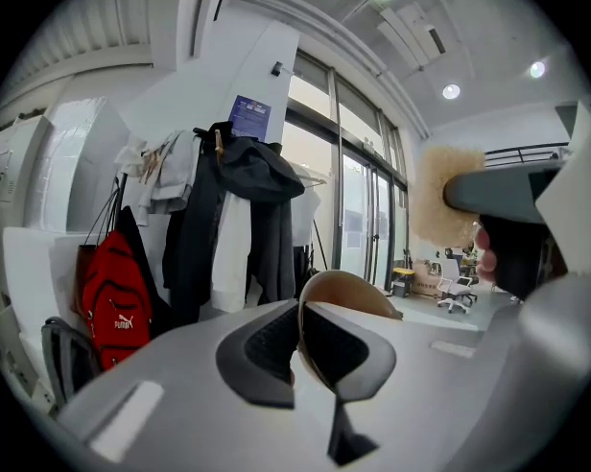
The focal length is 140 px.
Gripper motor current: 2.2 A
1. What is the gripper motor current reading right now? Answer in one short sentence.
The gripper motor current is 2.2 A.
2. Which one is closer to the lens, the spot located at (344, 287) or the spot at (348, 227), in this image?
Weighing the spot located at (344, 287) against the spot at (348, 227) for camera distance, the nearer is the spot located at (344, 287).
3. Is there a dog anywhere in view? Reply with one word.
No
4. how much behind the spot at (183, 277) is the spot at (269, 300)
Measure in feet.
Relative to the spot at (183, 277), the spot at (269, 300) is further back by 0.6 feet.
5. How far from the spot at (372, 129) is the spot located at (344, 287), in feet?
The estimated distance from the spot at (372, 129) to the spot located at (344, 287) is 12.4 feet.
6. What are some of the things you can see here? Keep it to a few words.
Backpacks, hanging clothes, poster, office chair, glass doors, gripper
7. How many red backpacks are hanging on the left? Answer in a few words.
One red backpack
